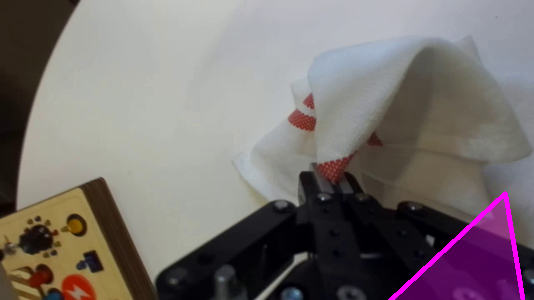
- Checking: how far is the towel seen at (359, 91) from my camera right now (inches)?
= 6
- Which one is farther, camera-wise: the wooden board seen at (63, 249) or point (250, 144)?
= wooden board seen at (63, 249)
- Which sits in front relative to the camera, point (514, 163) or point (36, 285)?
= point (514, 163)
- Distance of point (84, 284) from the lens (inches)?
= 12
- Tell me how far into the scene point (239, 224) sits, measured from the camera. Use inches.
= 4
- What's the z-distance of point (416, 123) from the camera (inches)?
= 8
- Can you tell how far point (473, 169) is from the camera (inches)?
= 8
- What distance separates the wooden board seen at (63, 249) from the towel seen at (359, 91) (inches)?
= 13
